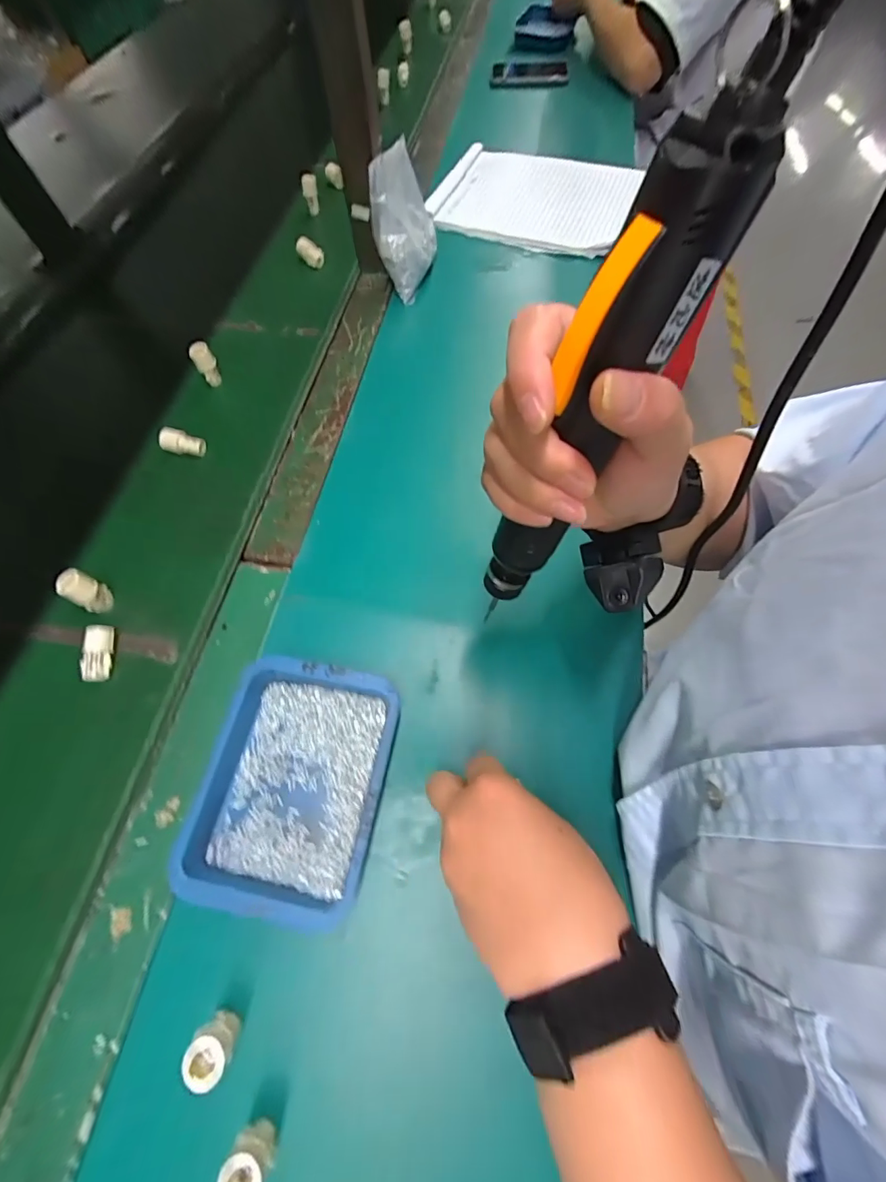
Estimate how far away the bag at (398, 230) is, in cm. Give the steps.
Opposite edges: (401, 136), (408, 304)
True size ≈ 20.6 cm
Size in pixels = √((408 - 401)² + (304 - 136)²) = 168 px
Focal length ≈ 450 px
Distance from the camera = focal length · true size / size in pixels = 450 · 20.6 / 168 = 55.2 cm
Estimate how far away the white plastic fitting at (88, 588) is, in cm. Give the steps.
Opposite edges: (58, 576), (113, 607)
True size ≈ 5.4 cm
Size in pixels = √((113 - 58)² + (607 - 576)²) = 63 px
Distance from the camera = focal length · true size / size in pixels = 450 · 5.4 / 63 = 38.6 cm
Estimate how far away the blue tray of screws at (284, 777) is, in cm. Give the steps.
Opposite edges: (312, 663), (252, 916)
True size ≈ 17.9 cm
Size in pixels = √((312 - 252)² + (916 - 663)²) = 260 px
Distance from the camera = focal length · true size / size in pixels = 450 · 17.9 / 260 = 31.0 cm
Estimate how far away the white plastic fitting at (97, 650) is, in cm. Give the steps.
Opposite edges: (101, 624), (93, 683)
True size ≈ 4.8 cm
Size in pixels = √((101 - 93)² + (683 - 624)²) = 60 px
Distance from the camera = focal length · true size / size in pixels = 450 · 4.8 / 60 = 36.0 cm
